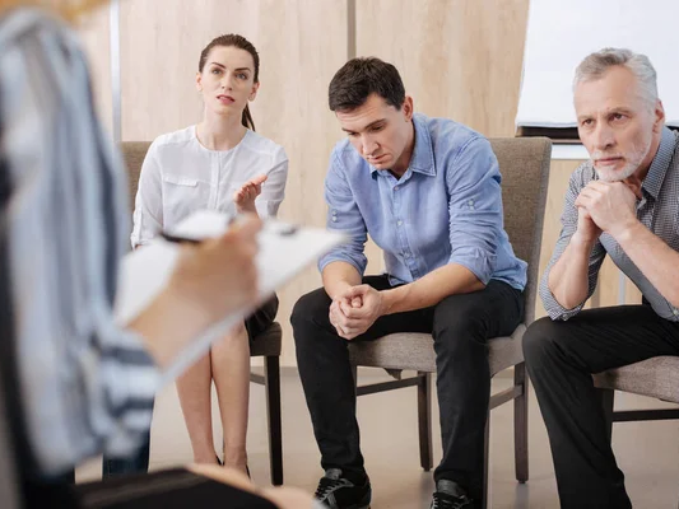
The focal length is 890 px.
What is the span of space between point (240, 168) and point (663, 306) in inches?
47.8

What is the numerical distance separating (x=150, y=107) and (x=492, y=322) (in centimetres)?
213

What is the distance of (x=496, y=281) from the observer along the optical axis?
2218mm

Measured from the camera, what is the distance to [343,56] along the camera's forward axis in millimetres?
3590

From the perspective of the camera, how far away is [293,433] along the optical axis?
2909 millimetres

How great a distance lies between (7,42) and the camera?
0.55m

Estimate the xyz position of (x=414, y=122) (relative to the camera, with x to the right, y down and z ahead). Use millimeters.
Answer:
(201, -352, 2371)

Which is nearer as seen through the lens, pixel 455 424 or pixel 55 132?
pixel 55 132

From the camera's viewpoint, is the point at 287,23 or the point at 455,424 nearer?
the point at 455,424

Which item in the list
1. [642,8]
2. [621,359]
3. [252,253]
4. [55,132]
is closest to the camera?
[55,132]

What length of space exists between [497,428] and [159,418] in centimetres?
116

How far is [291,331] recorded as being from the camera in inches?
147

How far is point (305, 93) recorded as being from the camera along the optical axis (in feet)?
11.9

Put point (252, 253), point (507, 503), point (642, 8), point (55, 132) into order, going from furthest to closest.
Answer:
1. point (642, 8)
2. point (507, 503)
3. point (252, 253)
4. point (55, 132)

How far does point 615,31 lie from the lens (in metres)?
3.11

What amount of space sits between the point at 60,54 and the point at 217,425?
257 centimetres

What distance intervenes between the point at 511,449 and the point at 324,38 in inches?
71.4

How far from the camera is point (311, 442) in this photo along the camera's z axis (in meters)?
2.81

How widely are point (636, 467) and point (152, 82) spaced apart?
2.40 meters

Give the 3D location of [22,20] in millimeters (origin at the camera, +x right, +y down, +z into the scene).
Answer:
(-200, -147, 563)

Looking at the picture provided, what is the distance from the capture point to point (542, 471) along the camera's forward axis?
2.47m

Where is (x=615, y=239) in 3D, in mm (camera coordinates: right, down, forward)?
(611, -32, 1959)

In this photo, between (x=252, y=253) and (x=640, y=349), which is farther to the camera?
(x=640, y=349)
